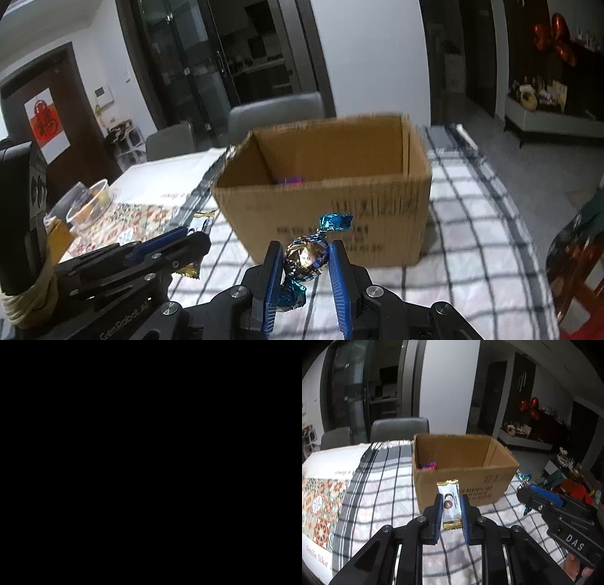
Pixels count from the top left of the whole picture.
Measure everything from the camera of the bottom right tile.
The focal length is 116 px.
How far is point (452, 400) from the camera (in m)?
1.165
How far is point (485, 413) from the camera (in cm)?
295.0
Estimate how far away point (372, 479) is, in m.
0.346
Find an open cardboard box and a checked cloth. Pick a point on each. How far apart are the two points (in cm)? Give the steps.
Open cardboard box: pixel (464, 479), depth ~ 21.9 cm
Checked cloth: pixel (381, 491), depth ~ 31.4 cm
Gap in the image plane ~ 25.1 cm
Depth gap = 31.4 - 21.9 = 9.5 cm
Total distance = sqrt(gap in the image plane**2 + depth gap**2) = sqrt(25.1**2 + 9.5**2) = 26.8 cm
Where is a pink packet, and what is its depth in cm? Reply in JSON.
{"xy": [429, 465], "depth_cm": 35.3}
